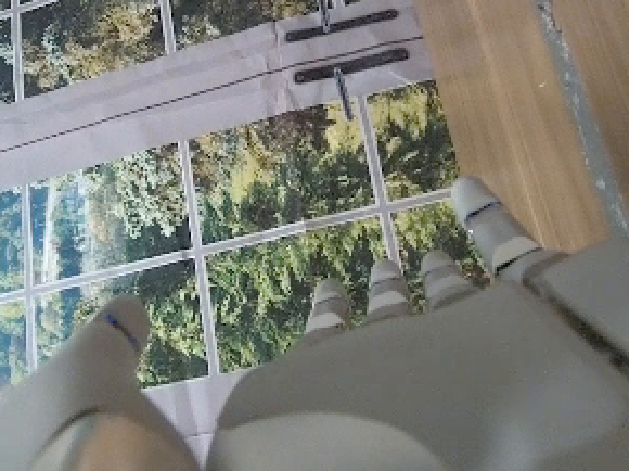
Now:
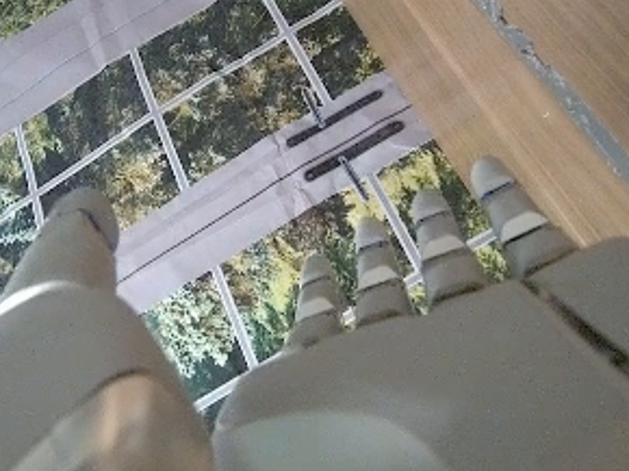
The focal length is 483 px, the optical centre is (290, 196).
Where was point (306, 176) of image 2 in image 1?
[296, 78]
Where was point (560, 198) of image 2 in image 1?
[529, 174]
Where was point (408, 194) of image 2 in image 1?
[392, 127]
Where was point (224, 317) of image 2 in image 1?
[180, 192]
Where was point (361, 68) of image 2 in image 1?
out of view
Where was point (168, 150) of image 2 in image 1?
[162, 6]
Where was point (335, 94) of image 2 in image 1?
[349, 0]
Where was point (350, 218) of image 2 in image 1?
[328, 132]
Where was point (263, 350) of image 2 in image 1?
[210, 234]
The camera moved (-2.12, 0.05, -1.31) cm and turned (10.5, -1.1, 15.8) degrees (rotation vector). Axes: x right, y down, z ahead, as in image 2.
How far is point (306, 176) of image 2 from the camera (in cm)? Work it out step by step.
In image 1: (296, 78)
Lens distortion: small, but non-square pixels can throw off triangulation
Estimated depth: about 55.8 cm
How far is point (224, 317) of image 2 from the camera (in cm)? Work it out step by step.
In image 1: (180, 192)
Lens distortion: small, but non-square pixels can throw off triangulation
Estimated depth: about 53.3 cm
